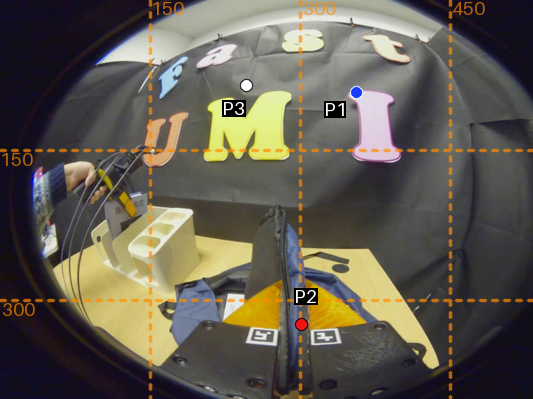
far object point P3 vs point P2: point P3
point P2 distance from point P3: 84 cm
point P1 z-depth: 48 cm
